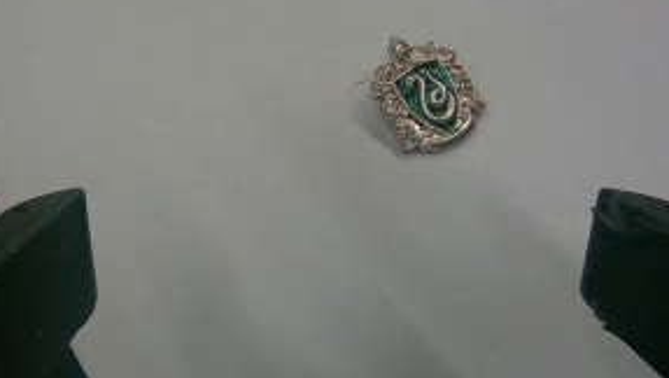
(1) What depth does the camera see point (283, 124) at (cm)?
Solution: 17.0 cm.
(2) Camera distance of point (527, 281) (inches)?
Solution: 5.7 in.
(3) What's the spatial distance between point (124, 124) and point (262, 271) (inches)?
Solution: About 2.9 in apart.
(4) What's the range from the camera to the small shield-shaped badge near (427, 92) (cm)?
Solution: 16.6 cm.
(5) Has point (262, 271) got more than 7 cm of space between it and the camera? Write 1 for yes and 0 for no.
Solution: 1
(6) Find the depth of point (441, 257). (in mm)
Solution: Its depth is about 148 mm.
